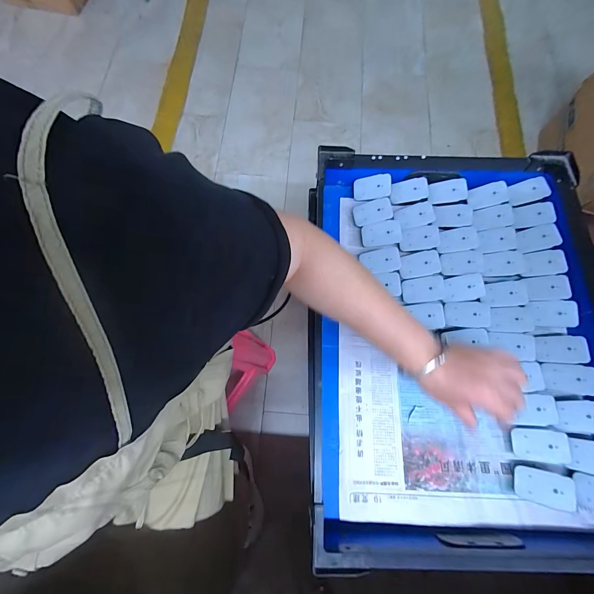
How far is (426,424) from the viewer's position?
19.42 inches

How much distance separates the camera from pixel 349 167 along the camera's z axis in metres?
0.575

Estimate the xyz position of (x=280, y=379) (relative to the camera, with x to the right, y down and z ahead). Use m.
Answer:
(-0.056, 0.274, 1.035)

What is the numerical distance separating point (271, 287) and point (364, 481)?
0.359 m

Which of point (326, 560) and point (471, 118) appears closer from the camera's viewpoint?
point (326, 560)

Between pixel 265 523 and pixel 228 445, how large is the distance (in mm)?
632

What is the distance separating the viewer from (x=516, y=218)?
573 millimetres

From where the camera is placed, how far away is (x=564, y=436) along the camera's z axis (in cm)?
45.0

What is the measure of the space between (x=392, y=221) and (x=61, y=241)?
0.525m

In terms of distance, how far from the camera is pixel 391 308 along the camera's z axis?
0.337 metres

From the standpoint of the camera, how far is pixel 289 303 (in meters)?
1.045

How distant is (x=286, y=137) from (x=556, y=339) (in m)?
1.220

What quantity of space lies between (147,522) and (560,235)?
795 mm

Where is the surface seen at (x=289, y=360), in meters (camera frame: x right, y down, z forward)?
(-0.024, 0.214, 1.051)

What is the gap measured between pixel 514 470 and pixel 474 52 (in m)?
1.597

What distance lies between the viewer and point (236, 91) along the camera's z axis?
137.3 centimetres

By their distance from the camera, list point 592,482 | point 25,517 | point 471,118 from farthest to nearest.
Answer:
point 471,118
point 592,482
point 25,517

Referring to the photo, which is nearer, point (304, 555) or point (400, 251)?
point (400, 251)

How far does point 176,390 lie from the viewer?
0.808 feet

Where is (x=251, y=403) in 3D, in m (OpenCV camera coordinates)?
(-0.153, 0.356, 1.038)

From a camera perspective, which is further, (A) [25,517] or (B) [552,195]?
(B) [552,195]

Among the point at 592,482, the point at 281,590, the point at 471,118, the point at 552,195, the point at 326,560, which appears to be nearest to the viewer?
the point at 326,560

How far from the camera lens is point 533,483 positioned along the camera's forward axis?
43.8 centimetres
